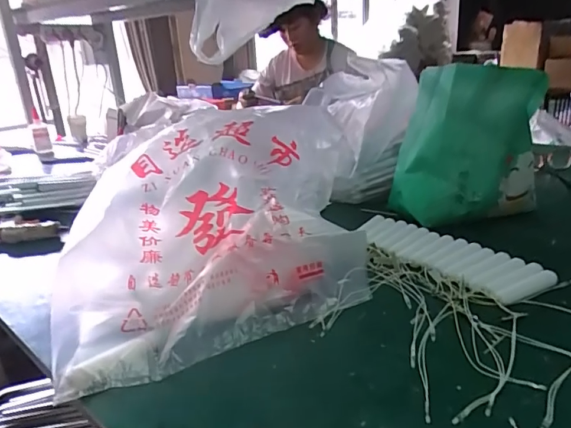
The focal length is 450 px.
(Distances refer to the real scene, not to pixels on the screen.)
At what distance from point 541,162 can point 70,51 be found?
1.962 m

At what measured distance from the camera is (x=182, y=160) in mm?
553

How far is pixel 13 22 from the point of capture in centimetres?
159.5

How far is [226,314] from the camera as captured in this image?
0.469m

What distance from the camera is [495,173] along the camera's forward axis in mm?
634

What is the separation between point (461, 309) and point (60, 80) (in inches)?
89.58

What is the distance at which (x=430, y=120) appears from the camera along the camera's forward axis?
2.252 ft

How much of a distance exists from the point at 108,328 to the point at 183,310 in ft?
0.240

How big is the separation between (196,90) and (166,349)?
1863 millimetres

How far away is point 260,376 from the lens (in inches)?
16.59

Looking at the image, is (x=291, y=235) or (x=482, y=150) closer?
(x=291, y=235)

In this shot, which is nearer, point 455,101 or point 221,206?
point 221,206

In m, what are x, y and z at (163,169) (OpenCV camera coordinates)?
(-0.151, -0.055, 0.559)

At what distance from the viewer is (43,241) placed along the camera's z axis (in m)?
0.786

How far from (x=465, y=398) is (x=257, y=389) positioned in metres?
0.178

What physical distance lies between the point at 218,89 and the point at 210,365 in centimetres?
197.8

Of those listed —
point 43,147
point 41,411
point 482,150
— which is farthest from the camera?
point 43,147

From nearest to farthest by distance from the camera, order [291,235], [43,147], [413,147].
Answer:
[291,235], [413,147], [43,147]

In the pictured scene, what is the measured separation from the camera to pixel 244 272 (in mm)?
487

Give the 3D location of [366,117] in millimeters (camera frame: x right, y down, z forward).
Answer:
(140, -165, 770)

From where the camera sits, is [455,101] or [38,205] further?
[38,205]

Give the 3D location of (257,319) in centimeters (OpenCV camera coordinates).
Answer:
(-3.0, 11.1, 47.3)

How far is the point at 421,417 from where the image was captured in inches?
14.16
